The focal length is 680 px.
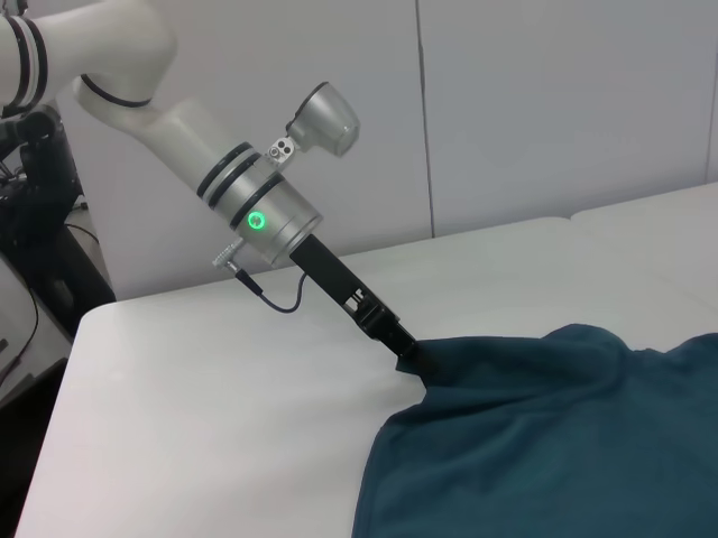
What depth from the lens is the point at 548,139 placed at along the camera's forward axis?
827mm

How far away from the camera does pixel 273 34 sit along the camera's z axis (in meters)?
0.699

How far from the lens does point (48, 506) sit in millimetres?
480

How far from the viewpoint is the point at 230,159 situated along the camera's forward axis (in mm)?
457

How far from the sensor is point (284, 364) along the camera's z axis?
61.6 cm

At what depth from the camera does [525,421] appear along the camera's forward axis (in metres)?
0.498

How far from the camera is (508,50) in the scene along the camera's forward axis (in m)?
0.766

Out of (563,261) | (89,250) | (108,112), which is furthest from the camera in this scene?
(89,250)

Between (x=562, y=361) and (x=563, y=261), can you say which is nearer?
(x=562, y=361)

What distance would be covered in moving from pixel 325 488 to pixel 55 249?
135.5 cm

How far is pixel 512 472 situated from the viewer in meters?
0.455

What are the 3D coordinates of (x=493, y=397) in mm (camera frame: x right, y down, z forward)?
(97, 97, 521)

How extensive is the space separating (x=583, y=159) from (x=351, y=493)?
0.562 m

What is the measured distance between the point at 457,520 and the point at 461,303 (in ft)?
0.937

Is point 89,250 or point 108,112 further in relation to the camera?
point 89,250

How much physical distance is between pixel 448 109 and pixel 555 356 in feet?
1.176

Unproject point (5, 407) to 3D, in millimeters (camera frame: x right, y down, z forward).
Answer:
(-330, 125, 627)

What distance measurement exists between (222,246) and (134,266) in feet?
0.330

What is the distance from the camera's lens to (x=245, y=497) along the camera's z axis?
18.33 inches

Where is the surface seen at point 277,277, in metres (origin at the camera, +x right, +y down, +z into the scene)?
(-0.103, 0.008, 0.788)

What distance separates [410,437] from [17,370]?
1.460 metres

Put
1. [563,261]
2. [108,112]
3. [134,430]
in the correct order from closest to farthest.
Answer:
1. [108,112]
2. [134,430]
3. [563,261]
